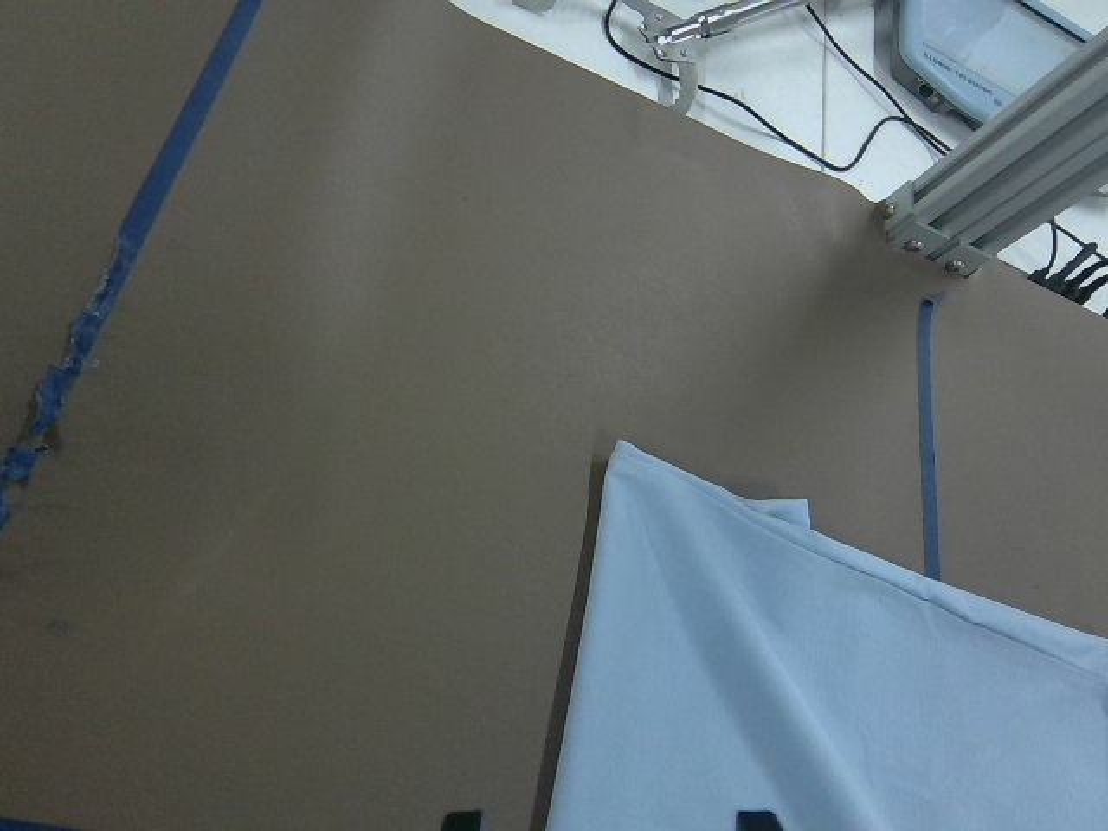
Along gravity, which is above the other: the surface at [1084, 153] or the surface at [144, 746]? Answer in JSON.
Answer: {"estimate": "surface at [1084, 153]"}
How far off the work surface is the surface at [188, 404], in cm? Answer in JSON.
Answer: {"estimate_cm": 0.0}
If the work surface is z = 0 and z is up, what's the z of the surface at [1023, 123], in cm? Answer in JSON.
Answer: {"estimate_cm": 10.3}
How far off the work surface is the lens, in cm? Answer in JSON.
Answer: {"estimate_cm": 30.4}
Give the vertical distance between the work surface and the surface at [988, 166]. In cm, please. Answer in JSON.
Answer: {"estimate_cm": 7.7}
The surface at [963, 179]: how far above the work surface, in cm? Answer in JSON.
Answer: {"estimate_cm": 6.2}
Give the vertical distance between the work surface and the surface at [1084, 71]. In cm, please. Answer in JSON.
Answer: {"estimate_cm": 13.6}
